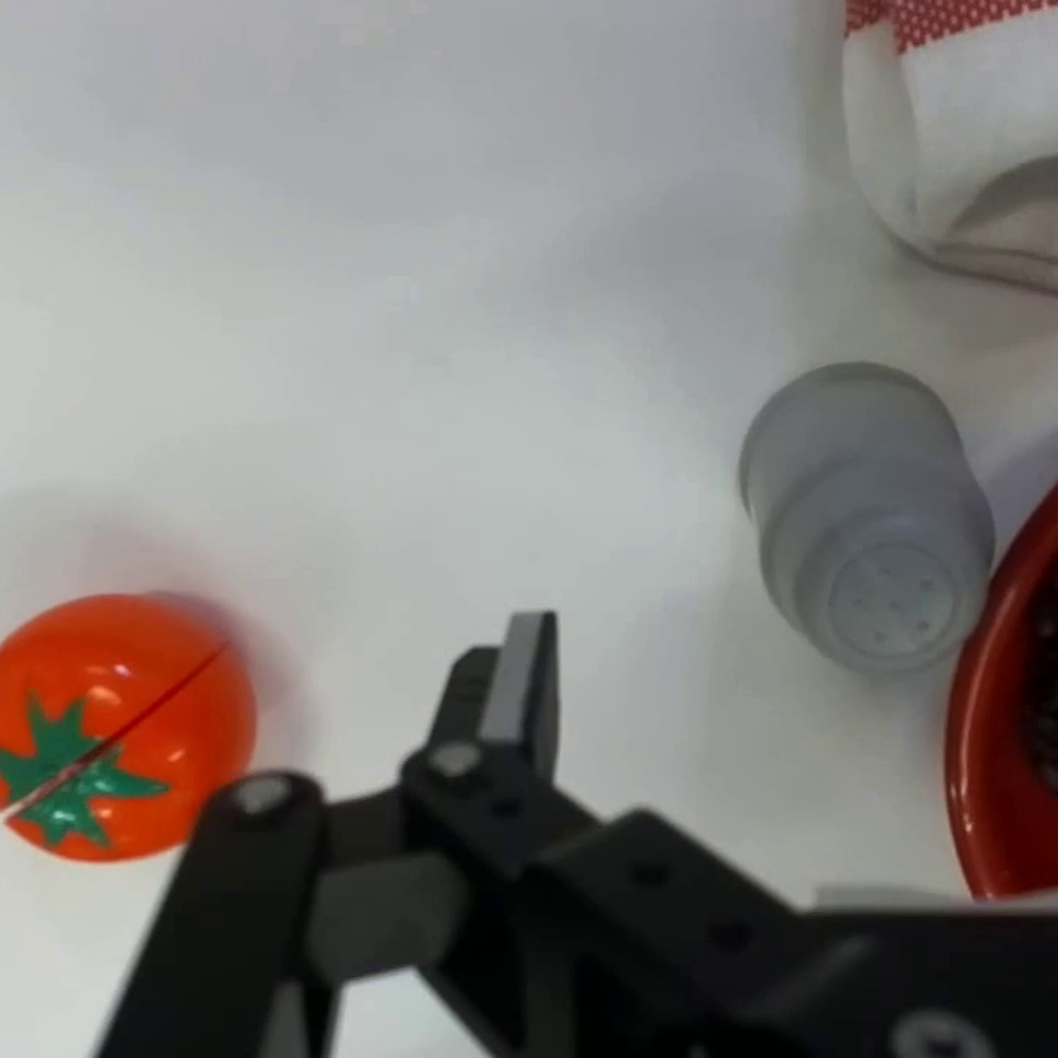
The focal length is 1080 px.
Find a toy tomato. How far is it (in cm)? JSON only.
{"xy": [112, 700], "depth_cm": 22.0}
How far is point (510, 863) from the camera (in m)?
0.099
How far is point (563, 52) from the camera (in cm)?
20.9
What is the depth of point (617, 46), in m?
0.208
